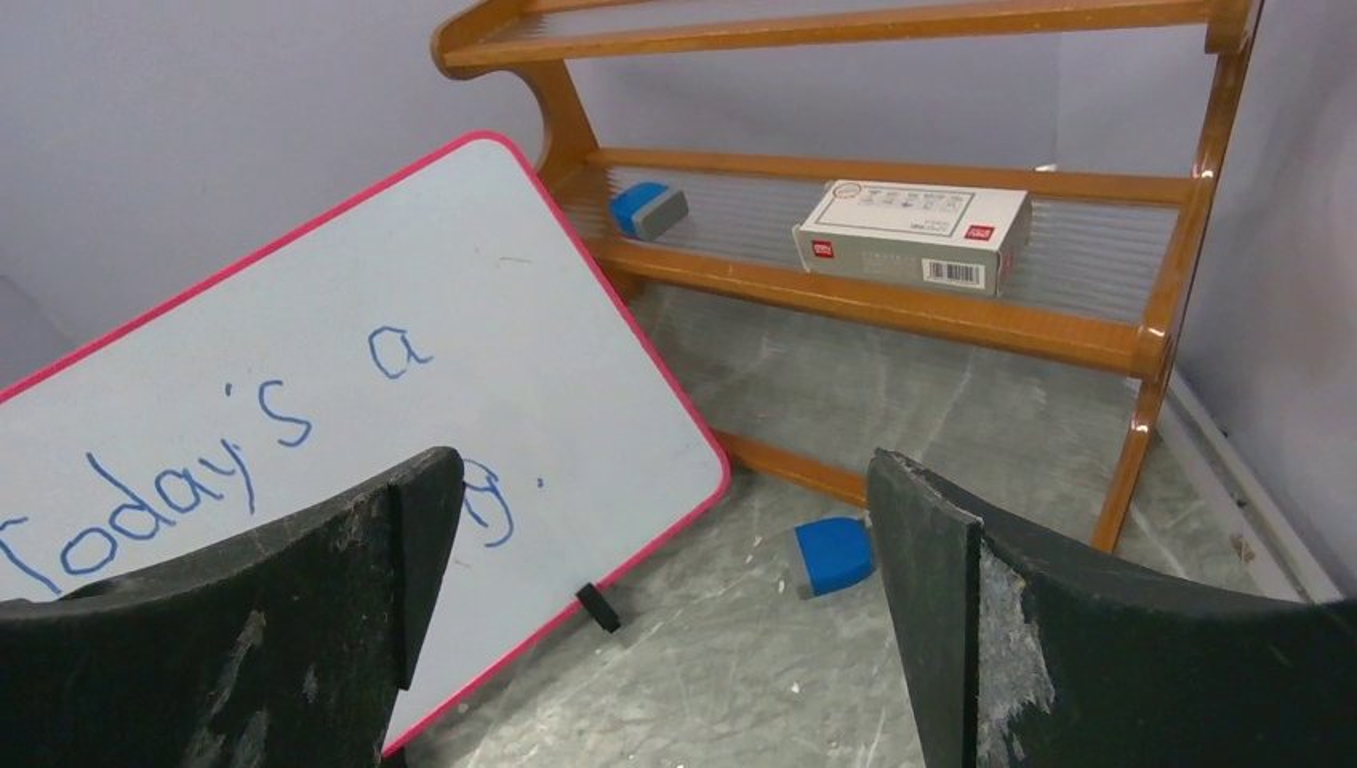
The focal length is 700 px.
If you were aiming the camera, would you swing it right or left to put the whiteboard at pixel (421, 327) dead centre? Return JSON. -> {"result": "left"}
Suppose the lens faces north horizontally: is the whiteboard at pixel (421, 327) more to the east or west of the image centre? Return JSON. -> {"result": "west"}
